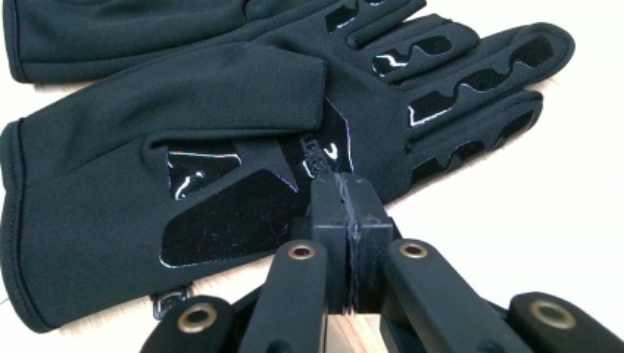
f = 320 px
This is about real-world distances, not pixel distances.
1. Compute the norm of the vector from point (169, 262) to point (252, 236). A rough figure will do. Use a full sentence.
Measured point to point, point (169, 262) and point (252, 236) are 3 centimetres apart.
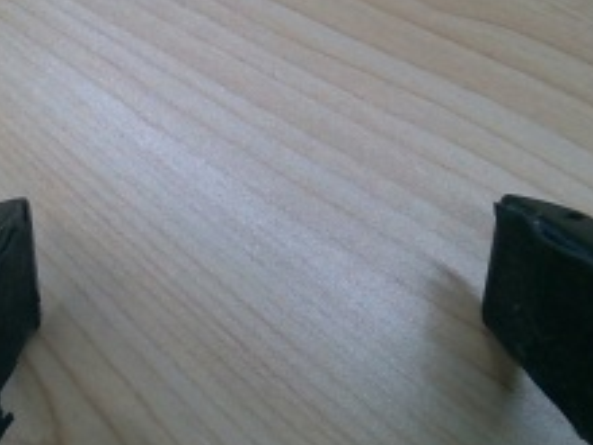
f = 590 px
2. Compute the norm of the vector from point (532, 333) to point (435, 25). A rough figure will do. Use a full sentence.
Measured point to point, point (532, 333) and point (435, 25) are 8 centimetres apart.
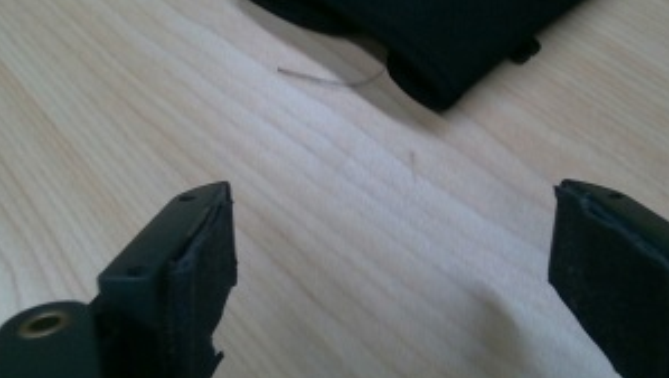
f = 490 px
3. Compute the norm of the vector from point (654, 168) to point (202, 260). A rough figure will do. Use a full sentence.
Measured point to point, point (654, 168) and point (202, 260) are 13 centimetres apart.
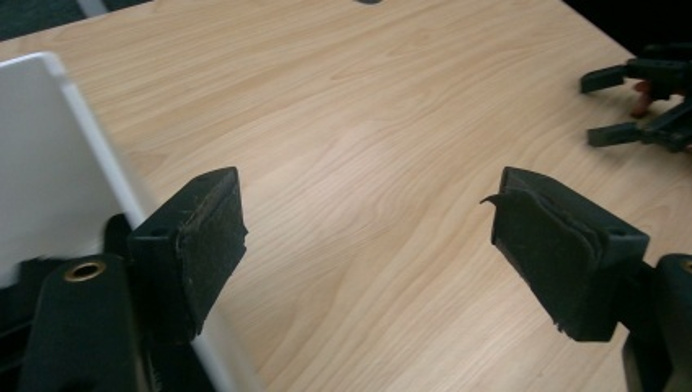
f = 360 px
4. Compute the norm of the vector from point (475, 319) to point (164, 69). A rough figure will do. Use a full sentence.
Measured point to point, point (475, 319) and point (164, 69) are 35 centimetres apart.
